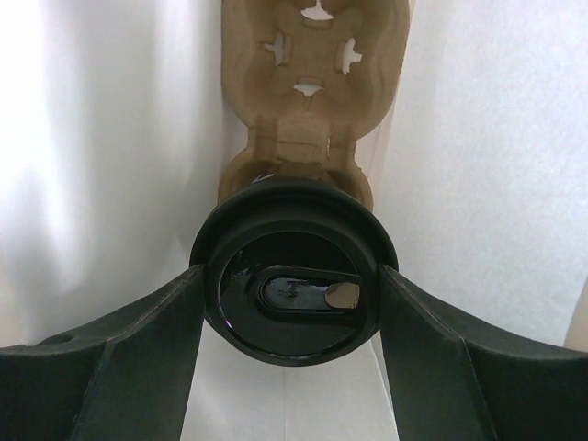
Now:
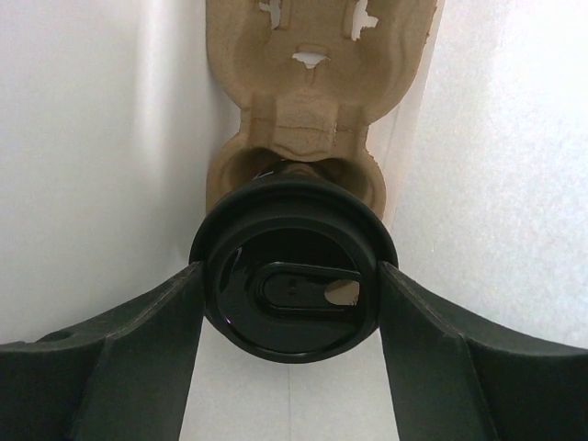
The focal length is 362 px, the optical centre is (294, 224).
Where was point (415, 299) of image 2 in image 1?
on the gripper
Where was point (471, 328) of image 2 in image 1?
on the gripper
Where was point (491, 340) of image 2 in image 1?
on the gripper
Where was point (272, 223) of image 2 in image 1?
moved
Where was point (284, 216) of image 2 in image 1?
moved
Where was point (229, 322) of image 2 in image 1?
moved
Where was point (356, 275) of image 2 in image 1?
moved
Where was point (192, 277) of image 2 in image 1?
on the gripper
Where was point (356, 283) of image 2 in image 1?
moved
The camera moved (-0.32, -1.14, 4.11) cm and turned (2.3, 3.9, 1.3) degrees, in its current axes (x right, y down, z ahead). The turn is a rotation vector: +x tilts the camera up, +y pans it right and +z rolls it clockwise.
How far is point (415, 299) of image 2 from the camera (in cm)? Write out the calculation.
Same point in image 1: it moves with the camera, so can't triangulate
Depth by eye ~ 10.1 cm
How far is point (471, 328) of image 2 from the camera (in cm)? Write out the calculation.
Same point in image 1: it moves with the camera, so can't triangulate
Depth by eye ~ 8.0 cm
